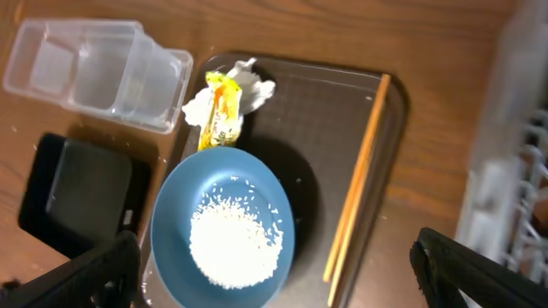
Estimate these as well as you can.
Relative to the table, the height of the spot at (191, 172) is 0.034 m.
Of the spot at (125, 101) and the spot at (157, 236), the spot at (125, 101) is higher.
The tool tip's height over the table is 0.242 m.
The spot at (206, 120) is 0.033 m above the table.
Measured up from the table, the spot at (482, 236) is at 0.066 m.
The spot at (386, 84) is 0.018 m above the table.
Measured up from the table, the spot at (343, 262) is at 0.000 m.
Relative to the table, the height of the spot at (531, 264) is 0.015 m.
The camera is 0.333 m above the table.
